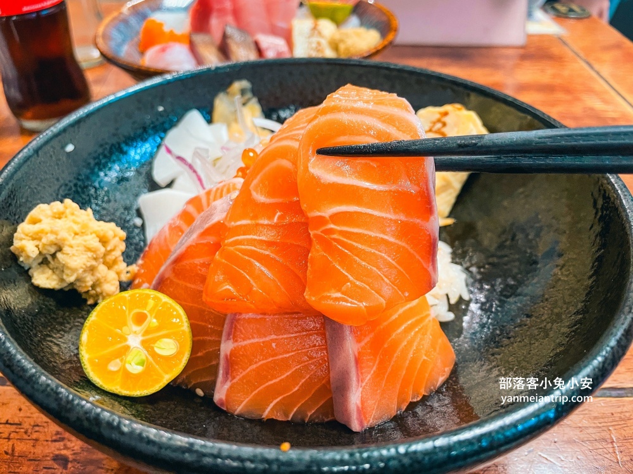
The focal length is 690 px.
I need the length of the salmon sashimi slice seen at (x=366, y=208).
2.6 inches

I want to know how far the citrus slice seen at (x=135, y=342) is from the camera.
8.4 inches

What's the actual width across the salmon sashimi slice seen at (x=366, y=208)?
1.5 inches

Width of the citrus slice seen at (x=135, y=342) please.
1.3 inches

In three-dimensional space, how far apart are the salmon sashimi slice seen at (x=366, y=208) and the citrus slice seen at (x=135, y=342)?
3.3 inches

Of the two, the salmon sashimi slice seen at (x=366, y=208) and the orange fish roe seen at (x=159, y=35), which is closest to the camera?
the salmon sashimi slice

